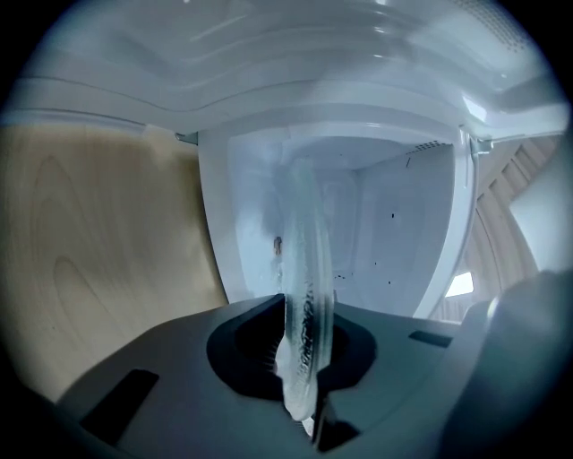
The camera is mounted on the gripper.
Say the depth of point (219, 142). (in inches) Tell me briefly.
Answer: That's 3.5 inches.
What is the distance between the camera and point (211, 167) in inches? Tell me briefly.
Answer: 3.9 inches.
When you look at this picture and think about how far things are from the camera, which would you say is nearer, point (340, 272) or point (316, 120)? Tell me briefly.
Answer: Point (316, 120), it seems.
Camera distance of point (192, 281) in inches? Tell me briefly.
Answer: I'd estimate 4.5 inches.
Where along the depth axis is point (315, 127), counting from the camera in inches? Tell me briefly.
Answer: It's about 3.2 inches away.
From the camera, how far is point (350, 250) in inches? Tell me briefly.
Answer: I'd say 13.6 inches.
what's the real distance point (211, 167) to point (192, 281)
(in inches) Tell me briefly.
Answer: Straight line: 4.3 inches.
